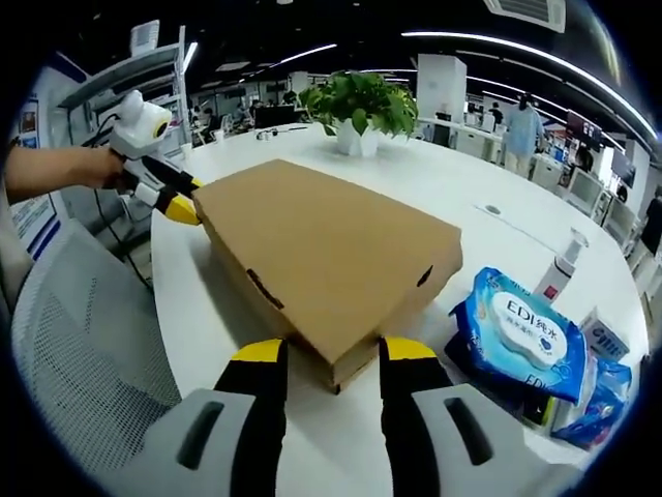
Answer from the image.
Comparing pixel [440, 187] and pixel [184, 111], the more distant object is pixel [184, 111].
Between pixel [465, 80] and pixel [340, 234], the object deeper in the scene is pixel [465, 80].
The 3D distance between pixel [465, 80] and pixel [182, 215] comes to 6607 mm.
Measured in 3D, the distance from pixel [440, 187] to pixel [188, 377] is 574 mm.
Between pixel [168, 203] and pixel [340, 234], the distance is 209 mm.
